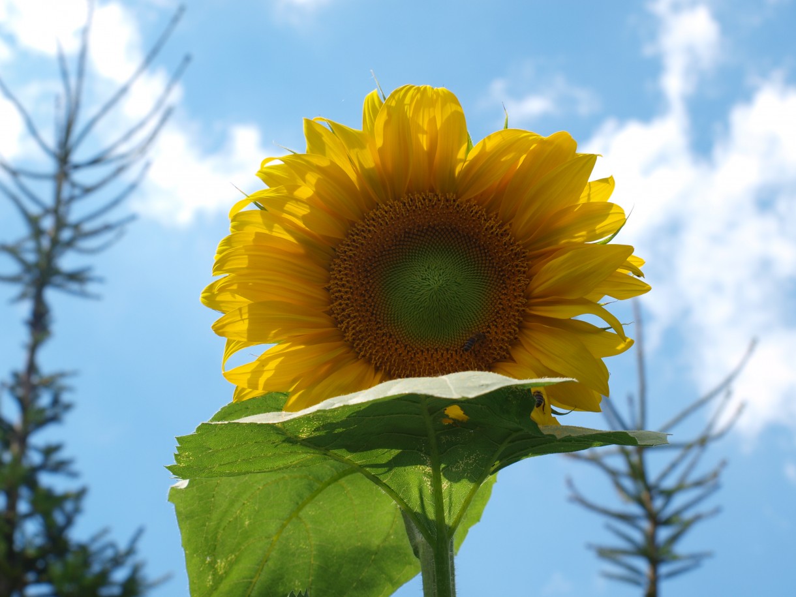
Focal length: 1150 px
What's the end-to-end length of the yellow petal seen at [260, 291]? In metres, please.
around 0.073 m
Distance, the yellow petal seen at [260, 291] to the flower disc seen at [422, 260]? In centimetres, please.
They're about 10.4 cm apart.
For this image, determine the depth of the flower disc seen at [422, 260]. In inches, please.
About 27.8 in.
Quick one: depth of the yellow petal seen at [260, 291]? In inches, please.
I'd estimate 26.2 in.
